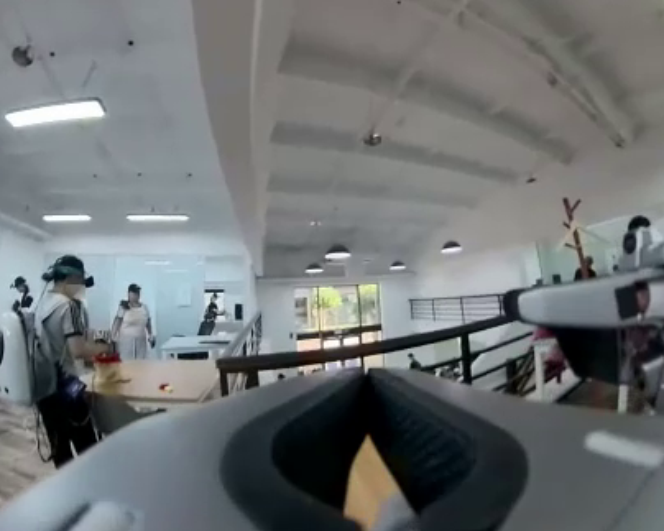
Point (171, 51) has a depth from the camera of 1.8 meters.
Measured from the camera, point (227, 270) is 5.6 meters away.
The camera's distance to point (421, 84) comes out to 2.4 meters.
